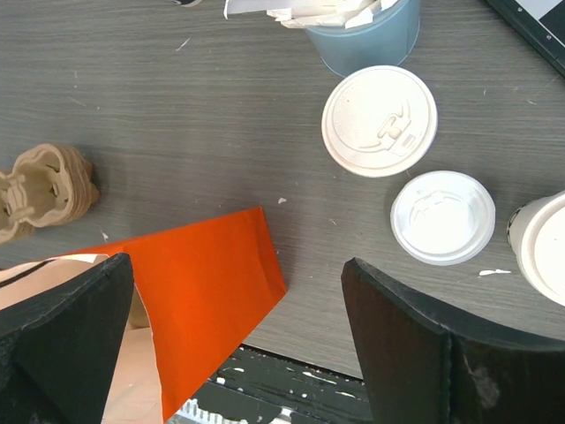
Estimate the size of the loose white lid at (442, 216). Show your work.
Real size ≈ 9.3 cm
Endpoints: (442, 170), (442, 265)
Size in pixels = 265 - 170 = 95 px
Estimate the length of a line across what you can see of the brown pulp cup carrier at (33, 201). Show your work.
Real size ≈ 10.4 cm
Endpoints: (18, 157), (42, 227)
Size in pixels = √((42 - 18)² + (227 - 157)²) = 74 px
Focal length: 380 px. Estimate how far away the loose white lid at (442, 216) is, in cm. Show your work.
Depth = focal length · real size / size in pixels = 380 · 9.3 / 95 = 37.2 cm
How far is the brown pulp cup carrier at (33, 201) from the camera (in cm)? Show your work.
Depth = focal length · real size / size in pixels = 380 · 10.4 / 74 = 53.4 cm
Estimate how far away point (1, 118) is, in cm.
63.8
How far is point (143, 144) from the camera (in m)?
0.53
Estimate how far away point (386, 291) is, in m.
0.10
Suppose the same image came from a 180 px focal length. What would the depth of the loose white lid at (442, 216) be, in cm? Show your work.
Depth = focal length · real size / size in pixels = 180 · 9.3 / 95 = 17.6 cm
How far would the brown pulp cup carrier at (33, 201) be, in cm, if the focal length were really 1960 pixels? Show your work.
Depth = focal length · real size / size in pixels = 1960 · 10.4 / 74 = 275.5 cm
